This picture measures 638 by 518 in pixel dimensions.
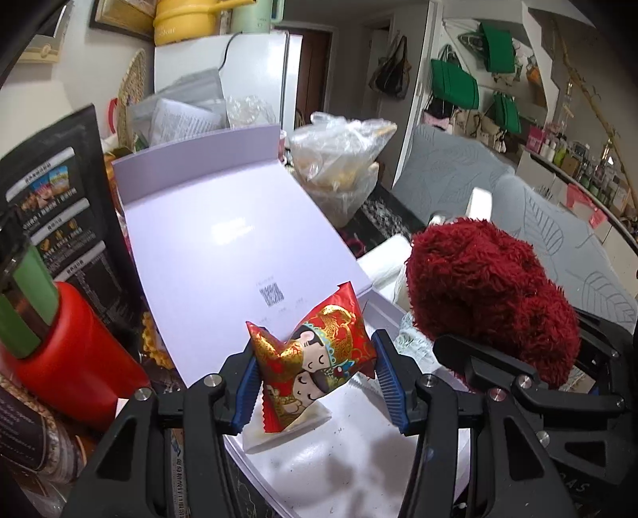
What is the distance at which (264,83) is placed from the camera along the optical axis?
63.9 cm

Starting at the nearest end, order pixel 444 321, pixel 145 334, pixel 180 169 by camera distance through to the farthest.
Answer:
pixel 444 321 < pixel 145 334 < pixel 180 169

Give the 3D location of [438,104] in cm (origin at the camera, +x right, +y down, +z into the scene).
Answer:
(90.1, -122.7, 135.4)

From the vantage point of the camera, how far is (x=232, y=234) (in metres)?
0.243

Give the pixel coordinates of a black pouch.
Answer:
(60, 207)

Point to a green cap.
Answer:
[38, 287]

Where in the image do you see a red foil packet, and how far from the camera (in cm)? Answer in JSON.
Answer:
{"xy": [315, 355], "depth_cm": 9.1}

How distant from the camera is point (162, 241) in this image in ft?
0.693

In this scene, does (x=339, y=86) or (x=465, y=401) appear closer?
(x=465, y=401)

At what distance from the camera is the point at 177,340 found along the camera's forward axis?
178mm

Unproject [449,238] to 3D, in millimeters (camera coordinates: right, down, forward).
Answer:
(54, -13, 90)

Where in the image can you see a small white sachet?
(287,430)

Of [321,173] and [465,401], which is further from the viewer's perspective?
[321,173]

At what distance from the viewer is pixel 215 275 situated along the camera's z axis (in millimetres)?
217

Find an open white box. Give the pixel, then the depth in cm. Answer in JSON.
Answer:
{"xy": [347, 454], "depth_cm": 18.4}

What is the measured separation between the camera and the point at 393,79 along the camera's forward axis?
59.01 inches

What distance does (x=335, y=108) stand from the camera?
2882 millimetres

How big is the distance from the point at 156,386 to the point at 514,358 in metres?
0.308

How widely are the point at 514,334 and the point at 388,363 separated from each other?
5.5 centimetres

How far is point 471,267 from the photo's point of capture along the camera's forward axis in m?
0.081

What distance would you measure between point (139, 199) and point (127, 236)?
4.6 cm

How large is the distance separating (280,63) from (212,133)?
2.128 ft
